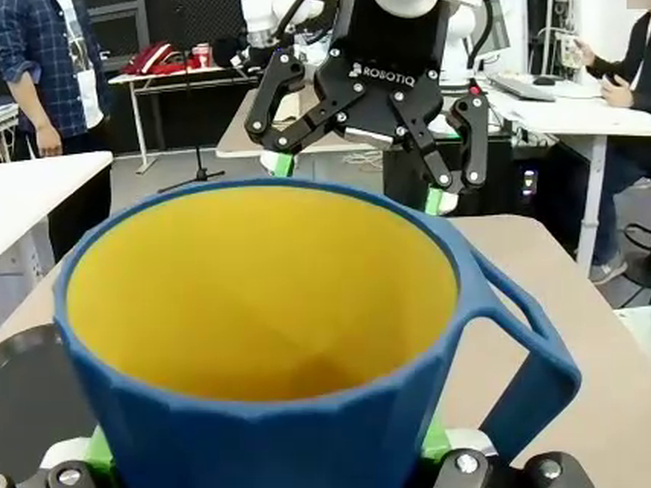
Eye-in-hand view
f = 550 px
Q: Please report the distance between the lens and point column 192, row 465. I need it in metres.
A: approximately 0.073m
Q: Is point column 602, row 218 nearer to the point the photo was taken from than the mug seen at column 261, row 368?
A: no
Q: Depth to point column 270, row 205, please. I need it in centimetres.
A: approximately 12.4cm
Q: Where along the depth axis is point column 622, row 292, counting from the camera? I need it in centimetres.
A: approximately 218.9cm
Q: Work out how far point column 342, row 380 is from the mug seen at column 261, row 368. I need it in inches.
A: approximately 0.8in
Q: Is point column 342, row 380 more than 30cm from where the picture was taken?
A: no
